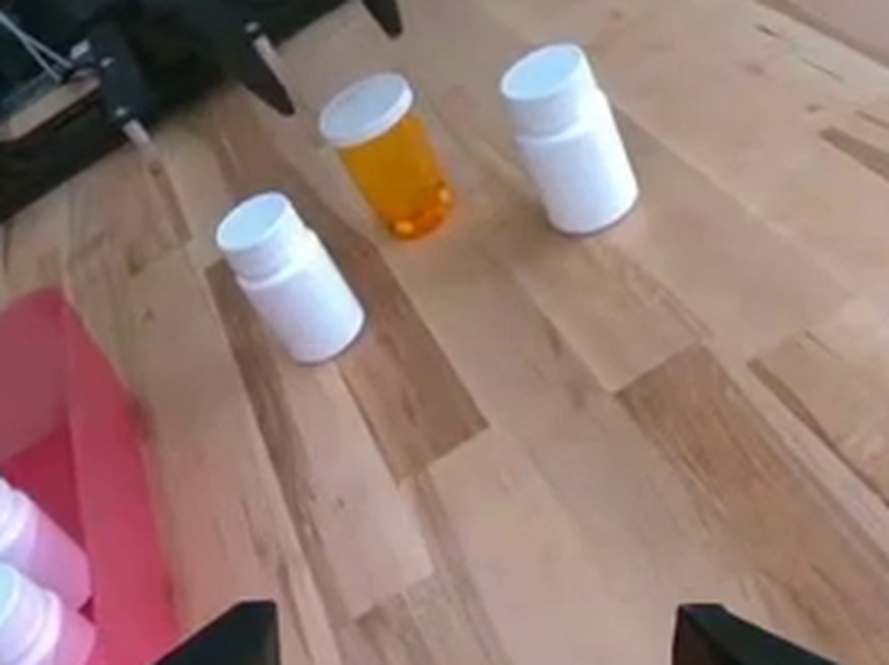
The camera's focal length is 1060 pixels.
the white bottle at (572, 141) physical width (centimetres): 3.9
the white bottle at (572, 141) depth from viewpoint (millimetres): 426
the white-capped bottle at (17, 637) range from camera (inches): 14.1
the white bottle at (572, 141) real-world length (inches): 3.0
